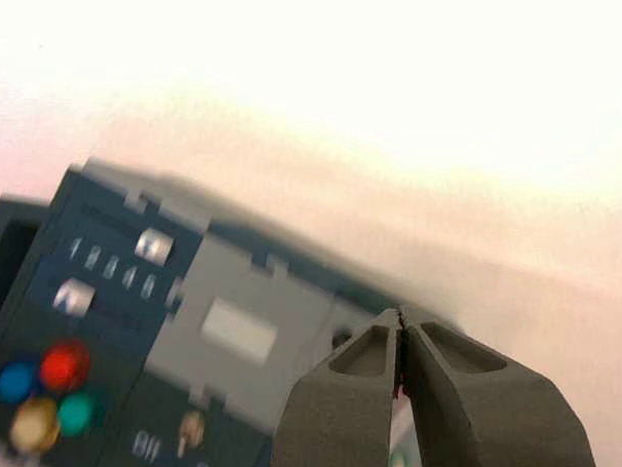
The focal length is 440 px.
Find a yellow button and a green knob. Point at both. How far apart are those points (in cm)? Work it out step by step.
Yellow button: at (33, 426), depth ≈ 29.7 cm
Green knob: at (78, 405), depth ≈ 29.7 cm
Offset in the image plane ≈ 3.4 cm
Depth offset = 29.7 − 29.7 = 0.0 cm
Straight-line distance = √(offset in the image plane² + depth offset²) = √(3.4² + 0.0²) = 3.4 cm
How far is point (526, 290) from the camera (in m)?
0.387
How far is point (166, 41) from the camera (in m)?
0.407
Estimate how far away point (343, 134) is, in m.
0.398
